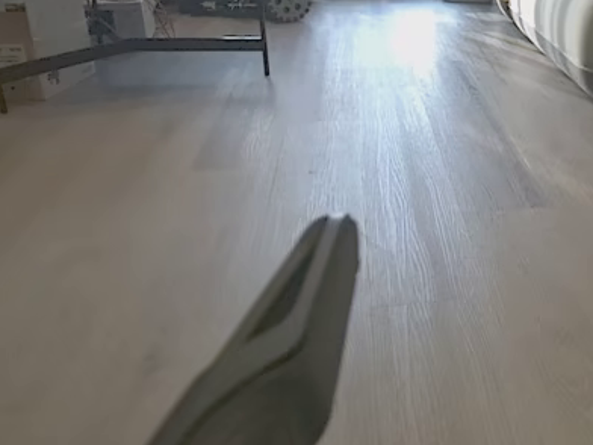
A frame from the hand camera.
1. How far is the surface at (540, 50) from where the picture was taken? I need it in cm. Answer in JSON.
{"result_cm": 243.7}
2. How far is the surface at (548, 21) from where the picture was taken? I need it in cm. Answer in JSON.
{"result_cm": 210.4}
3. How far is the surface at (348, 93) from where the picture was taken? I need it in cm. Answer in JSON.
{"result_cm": 216.5}
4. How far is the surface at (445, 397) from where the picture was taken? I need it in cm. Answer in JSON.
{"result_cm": 91.5}
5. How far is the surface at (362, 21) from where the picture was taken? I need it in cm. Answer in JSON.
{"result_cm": 308.9}
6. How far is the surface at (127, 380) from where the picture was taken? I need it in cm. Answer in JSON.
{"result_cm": 105.3}
